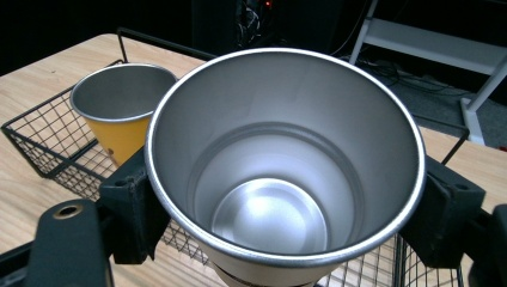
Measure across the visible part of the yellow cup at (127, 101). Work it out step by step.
Physical size ≈ 8.5 cm
Edge pixels: (90, 129), (169, 71)
Apparent size = √((169 − 90)² + (129 − 71)²) = 98 px
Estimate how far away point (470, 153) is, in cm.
35.5
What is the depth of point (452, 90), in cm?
169.6
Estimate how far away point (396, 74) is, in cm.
177.6
